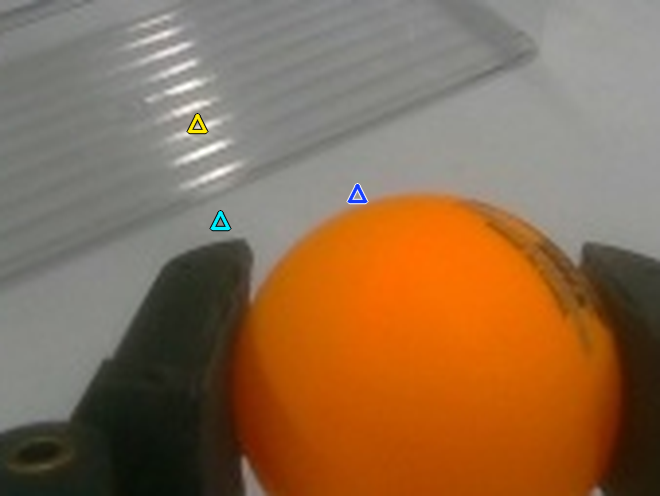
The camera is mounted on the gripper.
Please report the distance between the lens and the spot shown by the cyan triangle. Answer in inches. Close to 9 inches.
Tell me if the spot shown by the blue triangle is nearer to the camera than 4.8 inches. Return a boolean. false
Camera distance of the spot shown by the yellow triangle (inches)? About 10 inches from the camera.
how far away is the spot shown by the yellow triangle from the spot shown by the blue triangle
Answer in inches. That's roughly 2 inches.
